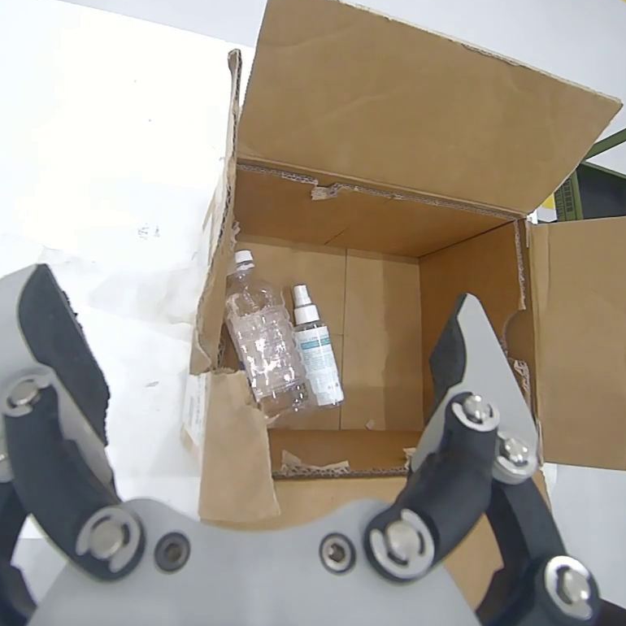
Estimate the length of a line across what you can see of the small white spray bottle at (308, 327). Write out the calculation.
Actual size: about 13.8 cm
Edge pixels: (297, 285), (331, 405)
Size in the image = sqrt((331 - 297)^2 + (405 - 285)^2) = 125 px
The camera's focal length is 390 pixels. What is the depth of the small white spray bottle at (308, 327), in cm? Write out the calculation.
Distance from the camera = focal length * actual size / size in the image = 390 * 13.8 / 125 = 43.1 cm
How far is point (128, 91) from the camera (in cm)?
46.1
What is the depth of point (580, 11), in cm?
189.2
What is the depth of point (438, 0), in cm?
156.8
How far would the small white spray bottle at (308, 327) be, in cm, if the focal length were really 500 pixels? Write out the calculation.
Distance from the camera = focal length * actual size / size in the image = 500 * 13.8 / 125 = 55.2 cm
